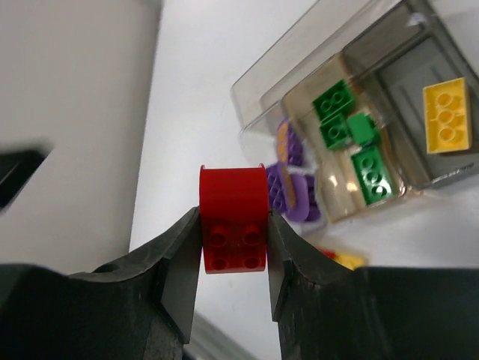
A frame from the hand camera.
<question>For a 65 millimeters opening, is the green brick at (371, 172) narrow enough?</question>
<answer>yes</answer>
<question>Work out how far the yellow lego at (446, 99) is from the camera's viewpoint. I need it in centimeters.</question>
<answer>That's 26.4 centimeters.</answer>
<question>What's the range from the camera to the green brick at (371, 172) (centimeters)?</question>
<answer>Around 31.8 centimeters.</answer>
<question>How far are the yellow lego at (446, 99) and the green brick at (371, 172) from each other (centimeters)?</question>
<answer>Around 9.6 centimeters, point to point.</answer>
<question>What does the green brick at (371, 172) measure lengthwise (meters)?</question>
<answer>It comes to about 0.059 meters.</answer>
